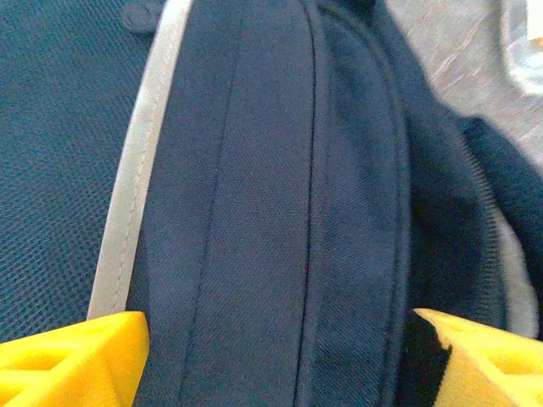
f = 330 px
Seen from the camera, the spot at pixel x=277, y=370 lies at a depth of 92 mm.
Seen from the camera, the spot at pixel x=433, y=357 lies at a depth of 75 mm.
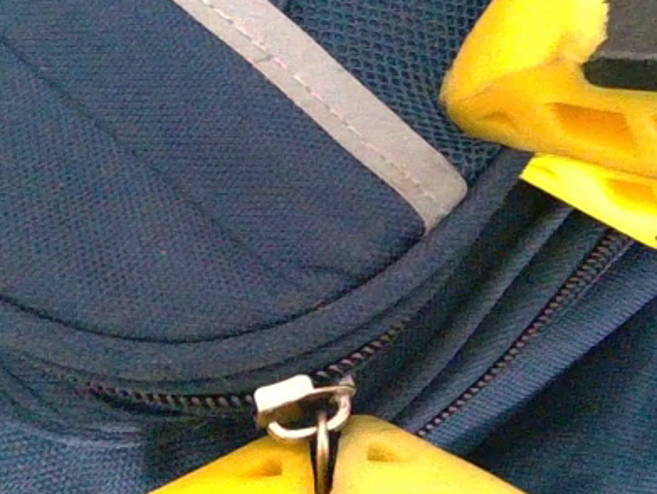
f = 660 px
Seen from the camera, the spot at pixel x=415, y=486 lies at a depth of 74 mm.
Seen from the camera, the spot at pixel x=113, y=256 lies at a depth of 94 mm.
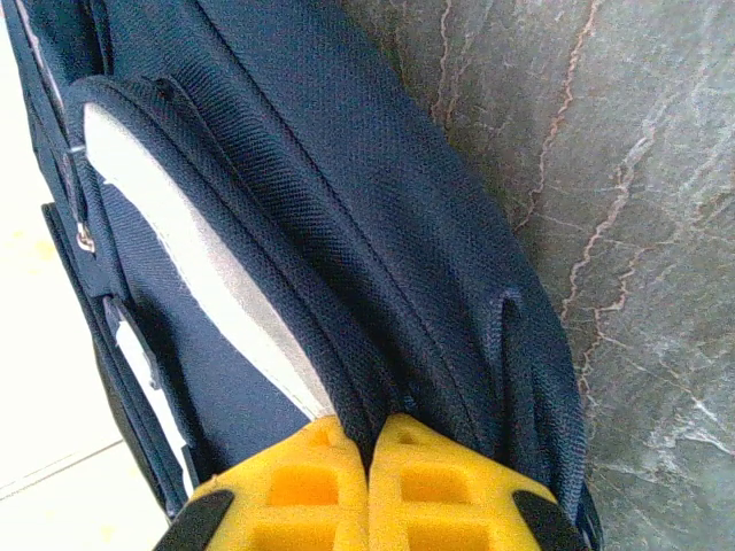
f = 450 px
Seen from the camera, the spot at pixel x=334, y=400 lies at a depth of 82 mm.
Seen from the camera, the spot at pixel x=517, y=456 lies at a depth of 84 mm.
